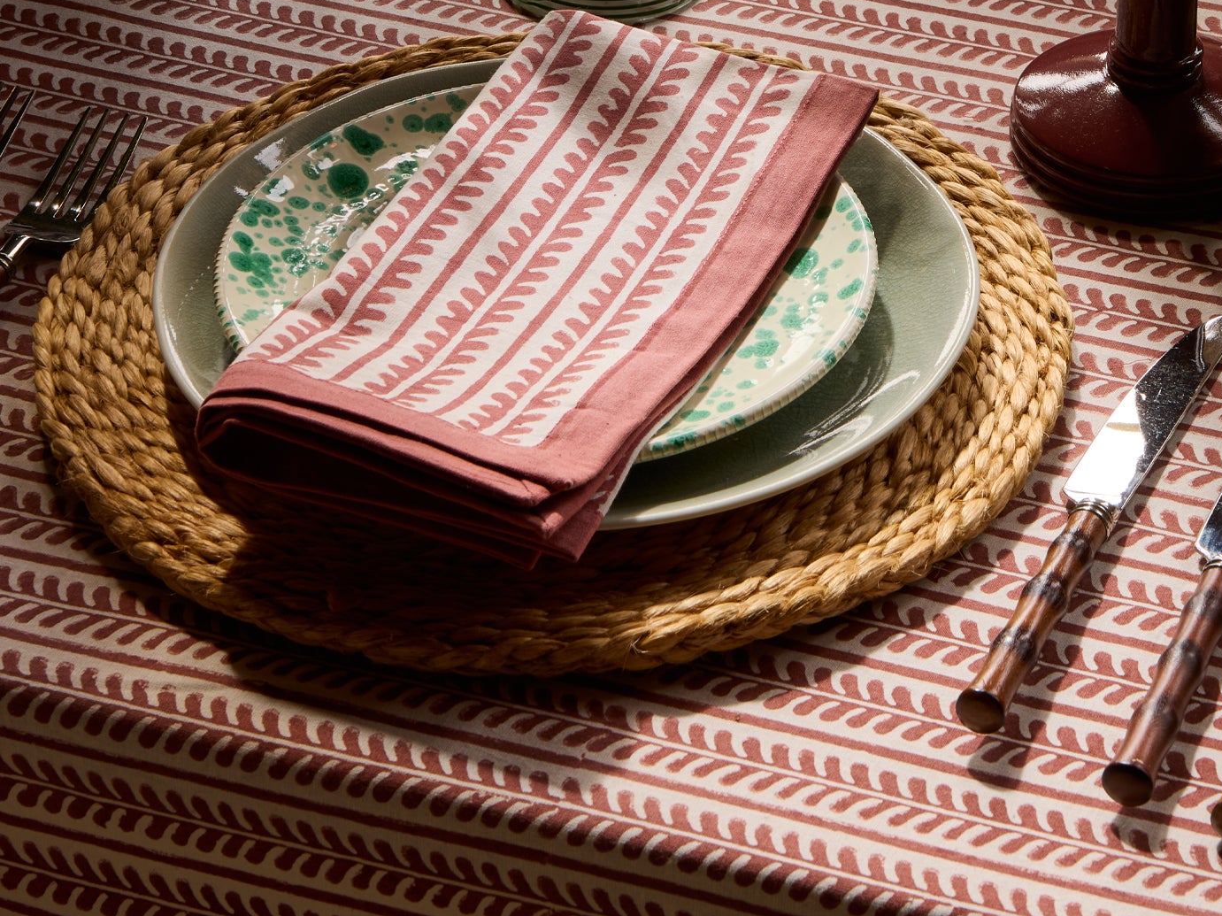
- please estimate depth for the burgundy wooden candlestick at (1156, 56)
- 4.7 feet
- Distance of the round woven placemat at (549, 600) from the lens?
- 4.1 feet
- Find out if the folded napkin at (542, 290) is farther than 10 feet from the camera
(yes/no)
- no
- Give me the range from the camera to the dinner plate at (731, 463).
- 4.2 feet
- depth check: the surface at (427, 89) vs the surface at (747, 610), which is farther
- the surface at (427, 89)
- What distance separates the dinner plate at (731, 463) from the round woven placemat at (549, 600)?
- 0.3 feet
